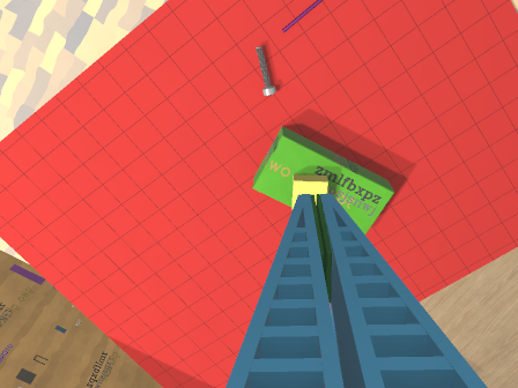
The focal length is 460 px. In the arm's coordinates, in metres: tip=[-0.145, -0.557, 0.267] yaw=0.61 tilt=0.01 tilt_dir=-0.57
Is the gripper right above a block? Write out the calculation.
Block: pixel (309, 185)
Spot straight below the gripper: (291, 73)
Gap right in the picture ≈ 0.012 m
Gap up in the picture ≈ -0.090 m
Picture right, in the arm's axes = (cos(yaw), sin(yaw)) = (cos(0.61), sin(0.61)) = (0.820, 0.573)
Picture up, in the arm's axes = (-sin(yaw), cos(yaw)) = (-0.573, 0.820)
Move = gap right × picture right + gap up × picture up = 0.012 × (0.820, 0.573) + (-0.090) × (-0.573, 0.820) = (0.061, -0.067) m
New position = tip + move = (-0.145, -0.557) + (0.061, -0.067) = (-0.084, -0.624) m
Distance to move = √(0.061² + (-0.067)²) = 0.091 m
Lined up (within 0.02 m)? 0.091 ≥ 0.02, so no
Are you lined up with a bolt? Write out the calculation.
Bolt: pixel (265, 73)
Spot straight below the gripper: (291, 73)
Gap right in the picture ≈ -0.023 m
Gap up in the picture ≈ 0.002 m
Picture right, in the arm's axes = (cos(yaw), sin(yaw)) = (cos(0.61), sin(0.61)) = (0.820, 0.573)
Picture up, in the arm's axes = (-sin(yaw), cos(yaw)) = (-0.573, 0.820)
Move = gap right × picture right + gap up × picture up = -0.023 × (0.820, 0.573) + 0.002 × (-0.573, 0.820) = (-0.020, -0.012) m
New position = tip + move = (-0.145, -0.557) + (-0.020, -0.012) = (-0.165, -0.569) m
Distance to move = √((-0.020)² + (-0.012)²) = 0.023 m
Lined up (within 0.02 m)? 0.023 ≥ 0.02, so no
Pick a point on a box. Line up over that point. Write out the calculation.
Box: pixel (320, 161)
Spot straight below the gripper: (291, 73)
Gap right in the picture ≈ 0.024 m
Gap up in the picture ≈ -0.074 m
Picture right, in the arm's axes = (cos(yaw), sin(yaw)) = (cos(0.61), sin(0.61)) = (0.820, 0.573)
Picture up, in the arm's axes = (-sin(yaw), cos(yaw)) = (-0.573, 0.820)
Move = gap right × picture right + gap up × picture up = 0.024 × (0.820, 0.573) + (-0.074) × (-0.573, 0.820) = (0.062, -0.047) m
New position = tip + move = (-0.145, -0.557) + (0.062, -0.047) = (-0.083, -0.604) m
Distance to move = √(0.062² + (-0.047)²) = 0.078 m
Lined up before moving (within 0.02 m)? 0.078 ≥ 0.02, so no
